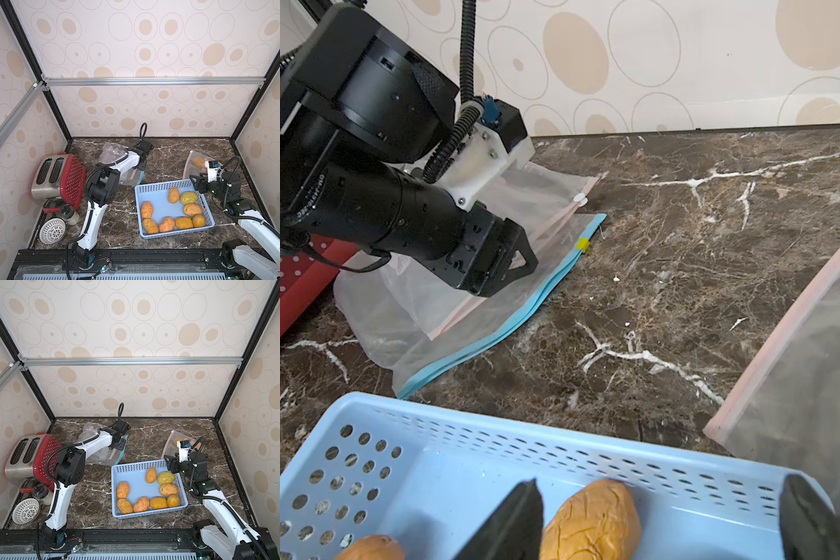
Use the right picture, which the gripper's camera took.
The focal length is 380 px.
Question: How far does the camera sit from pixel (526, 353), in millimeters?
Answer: 391 millimeters

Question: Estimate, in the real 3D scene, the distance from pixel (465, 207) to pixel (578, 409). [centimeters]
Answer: 18 centimeters

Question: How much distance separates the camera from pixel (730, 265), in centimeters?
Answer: 34 centimeters

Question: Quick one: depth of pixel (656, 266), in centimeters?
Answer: 38 centimeters

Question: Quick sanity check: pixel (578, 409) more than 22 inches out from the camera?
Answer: no

